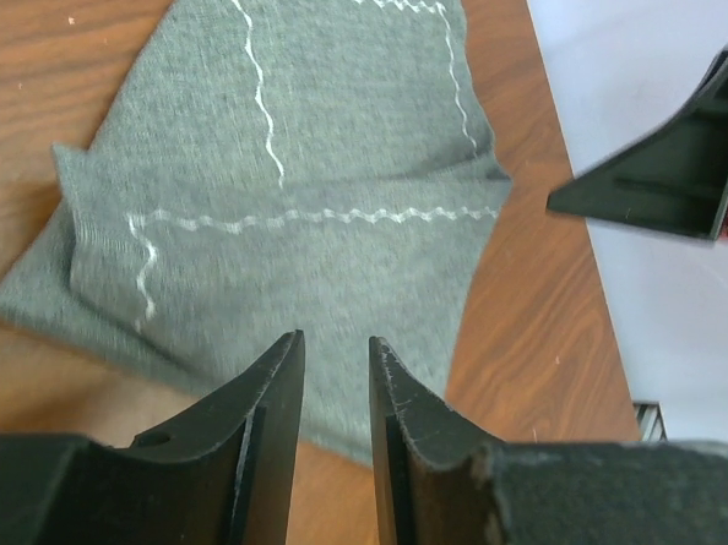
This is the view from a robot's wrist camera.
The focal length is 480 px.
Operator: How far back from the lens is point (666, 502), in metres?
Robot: 0.031 metres.
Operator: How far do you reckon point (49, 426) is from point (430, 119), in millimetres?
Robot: 282 millimetres.
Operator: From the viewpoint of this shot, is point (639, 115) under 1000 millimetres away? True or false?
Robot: True.
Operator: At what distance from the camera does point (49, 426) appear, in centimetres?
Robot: 16.5 centimetres.
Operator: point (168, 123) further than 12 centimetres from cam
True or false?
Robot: True.
